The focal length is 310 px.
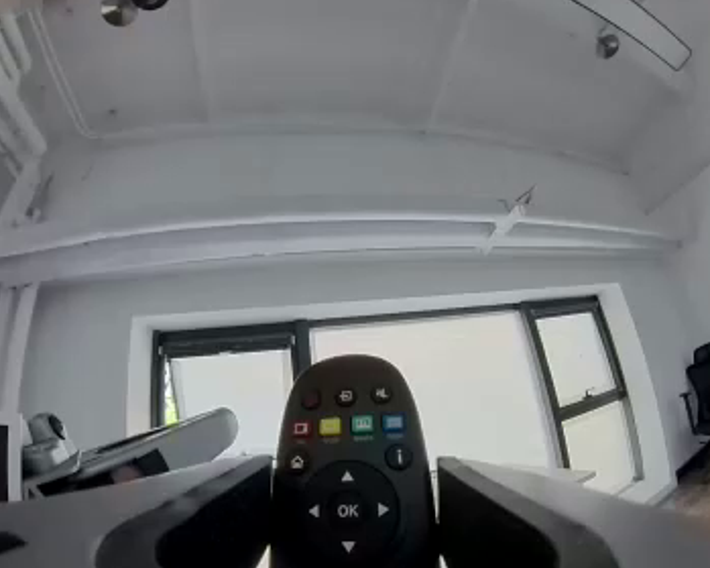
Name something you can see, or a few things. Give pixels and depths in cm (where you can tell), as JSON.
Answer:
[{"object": "wide window", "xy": [493, 383]}, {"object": "remote control", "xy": [348, 558], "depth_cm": 7.7}]

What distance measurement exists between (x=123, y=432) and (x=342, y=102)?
8.081 feet

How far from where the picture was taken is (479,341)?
2.06 metres

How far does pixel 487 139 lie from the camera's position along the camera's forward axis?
239.3 centimetres

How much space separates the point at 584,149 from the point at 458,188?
1.87 metres

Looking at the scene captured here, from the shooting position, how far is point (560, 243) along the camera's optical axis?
1778 mm

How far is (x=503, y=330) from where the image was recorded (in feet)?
6.98

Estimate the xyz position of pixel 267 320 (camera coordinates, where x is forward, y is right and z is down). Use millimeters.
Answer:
(1778, -522, 215)

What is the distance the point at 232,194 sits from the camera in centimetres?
176.5

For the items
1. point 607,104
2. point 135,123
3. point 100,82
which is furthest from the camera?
point 607,104

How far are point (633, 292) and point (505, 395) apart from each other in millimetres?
1547

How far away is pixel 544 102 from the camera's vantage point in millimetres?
2185

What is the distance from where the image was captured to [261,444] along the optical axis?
1693 millimetres

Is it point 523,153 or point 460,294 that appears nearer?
point 460,294

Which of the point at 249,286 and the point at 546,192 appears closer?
the point at 249,286

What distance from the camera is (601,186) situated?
246.8 centimetres

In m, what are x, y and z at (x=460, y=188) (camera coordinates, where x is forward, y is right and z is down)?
(2.063, 0.737, -0.677)

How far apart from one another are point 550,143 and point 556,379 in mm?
2176
